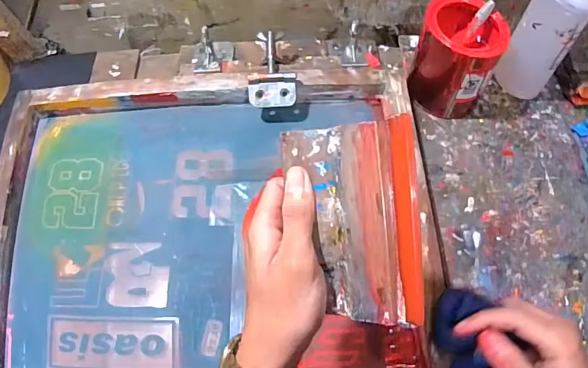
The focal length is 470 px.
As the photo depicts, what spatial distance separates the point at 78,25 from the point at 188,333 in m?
0.514

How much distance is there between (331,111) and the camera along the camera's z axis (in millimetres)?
633

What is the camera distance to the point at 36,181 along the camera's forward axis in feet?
1.900

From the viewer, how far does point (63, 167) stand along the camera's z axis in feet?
1.931

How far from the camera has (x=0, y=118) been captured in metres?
0.644

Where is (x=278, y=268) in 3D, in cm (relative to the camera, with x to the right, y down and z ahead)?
(-1.0, 5.2, 28.6)

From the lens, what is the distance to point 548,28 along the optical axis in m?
0.520

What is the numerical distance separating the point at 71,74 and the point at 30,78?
3.20 inches

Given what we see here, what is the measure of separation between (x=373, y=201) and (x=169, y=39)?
1.876ft

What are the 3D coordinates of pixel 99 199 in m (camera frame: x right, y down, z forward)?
(-0.250, 0.020, 0.567)

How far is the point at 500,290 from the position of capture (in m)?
0.520

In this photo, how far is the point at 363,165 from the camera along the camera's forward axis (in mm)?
277

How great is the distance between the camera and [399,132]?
0.276 meters

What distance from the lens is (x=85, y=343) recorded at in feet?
1.606

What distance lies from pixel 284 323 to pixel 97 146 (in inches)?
17.23

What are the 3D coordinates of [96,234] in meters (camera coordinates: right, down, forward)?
(-0.247, 0.062, 0.549)
